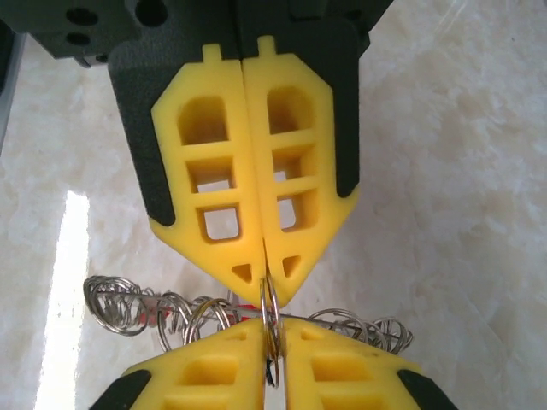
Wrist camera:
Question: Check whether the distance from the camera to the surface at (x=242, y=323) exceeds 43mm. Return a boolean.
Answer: true

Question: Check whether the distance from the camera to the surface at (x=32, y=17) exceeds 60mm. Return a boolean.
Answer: true

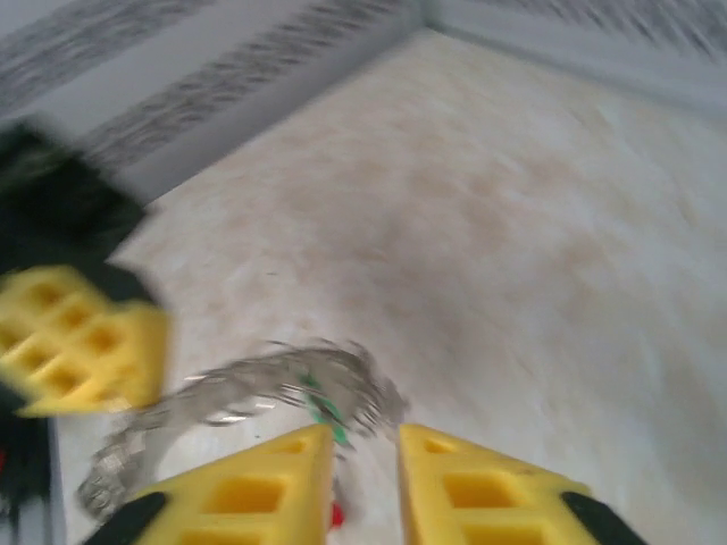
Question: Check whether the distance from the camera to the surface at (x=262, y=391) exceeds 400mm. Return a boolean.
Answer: false

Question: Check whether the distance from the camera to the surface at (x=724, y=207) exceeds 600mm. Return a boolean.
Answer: false

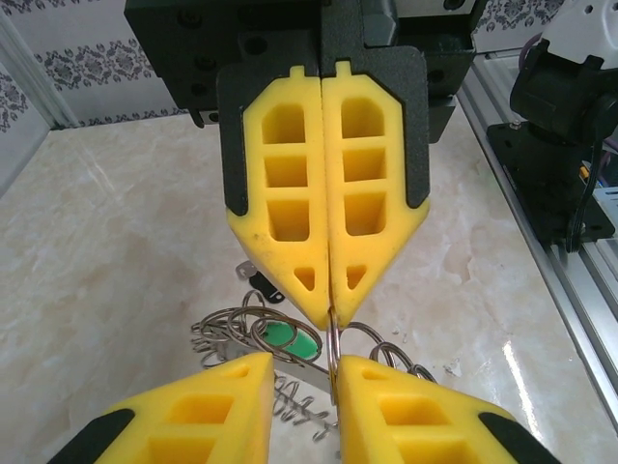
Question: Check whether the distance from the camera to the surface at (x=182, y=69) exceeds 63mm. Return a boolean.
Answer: true

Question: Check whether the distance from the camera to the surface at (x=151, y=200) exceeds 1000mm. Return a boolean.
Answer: false

